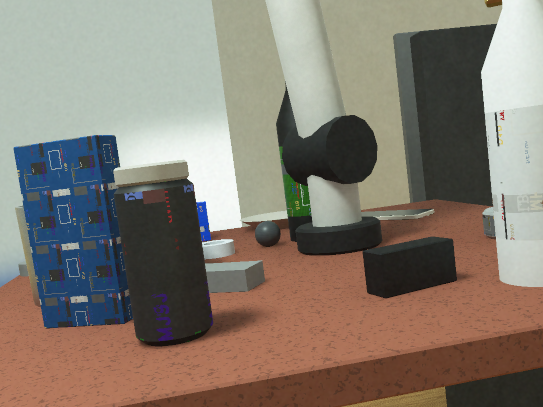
**Distance of the point at <12, 363> from the lens, in inches? A rough figure will do. Number only.**
19

**Distance of the jar at <163, 252> from the lens, in inches? A rough figure will do. Number only.**
18

**Distance of the ball at <267, 233> from the lens, in inches? A rough figure will do. Number only.**
36

